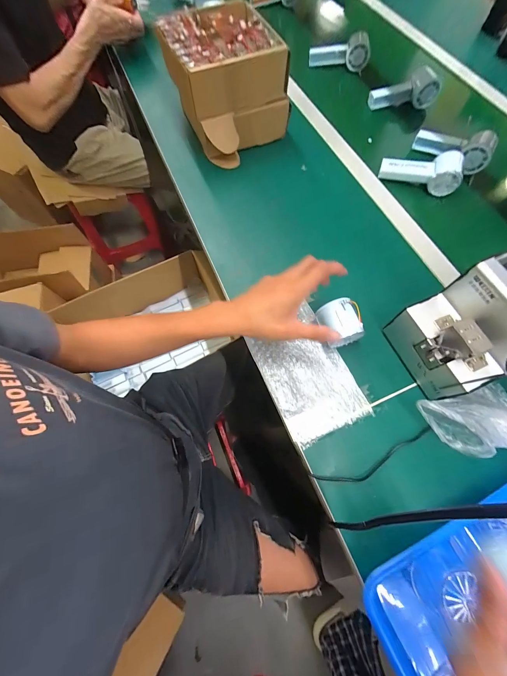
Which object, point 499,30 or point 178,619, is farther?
point 499,30

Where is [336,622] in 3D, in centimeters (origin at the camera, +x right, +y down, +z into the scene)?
(25.3, 86.4, 80.8)

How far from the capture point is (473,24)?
977 millimetres

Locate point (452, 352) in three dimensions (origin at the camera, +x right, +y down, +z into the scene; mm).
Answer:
(243, 18, 325)

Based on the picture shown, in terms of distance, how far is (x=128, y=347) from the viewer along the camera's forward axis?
0.361 m

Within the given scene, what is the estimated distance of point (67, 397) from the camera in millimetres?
256

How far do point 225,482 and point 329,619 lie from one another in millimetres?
689

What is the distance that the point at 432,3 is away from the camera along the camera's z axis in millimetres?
933

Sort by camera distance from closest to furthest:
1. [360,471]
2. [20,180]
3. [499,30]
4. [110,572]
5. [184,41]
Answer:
1. [110,572]
2. [360,471]
3. [184,41]
4. [499,30]
5. [20,180]

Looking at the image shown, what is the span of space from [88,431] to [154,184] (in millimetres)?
1074

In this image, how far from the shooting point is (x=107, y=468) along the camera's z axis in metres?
0.257

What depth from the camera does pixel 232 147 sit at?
0.541 meters

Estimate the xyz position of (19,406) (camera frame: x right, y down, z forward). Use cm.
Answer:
(-18.5, 5.4, 21.0)

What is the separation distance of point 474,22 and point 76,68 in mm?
1376

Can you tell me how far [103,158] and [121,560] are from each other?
1.055m

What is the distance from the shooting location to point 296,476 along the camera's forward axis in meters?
0.912

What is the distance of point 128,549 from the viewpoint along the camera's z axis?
0.253 m

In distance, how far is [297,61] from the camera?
1.026 metres

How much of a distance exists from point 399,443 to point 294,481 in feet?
2.112

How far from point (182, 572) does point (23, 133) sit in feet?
4.050

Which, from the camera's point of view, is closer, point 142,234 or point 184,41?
point 184,41

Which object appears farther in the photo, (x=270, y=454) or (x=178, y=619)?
(x=270, y=454)

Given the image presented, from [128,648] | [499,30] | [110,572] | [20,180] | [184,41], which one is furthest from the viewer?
[20,180]
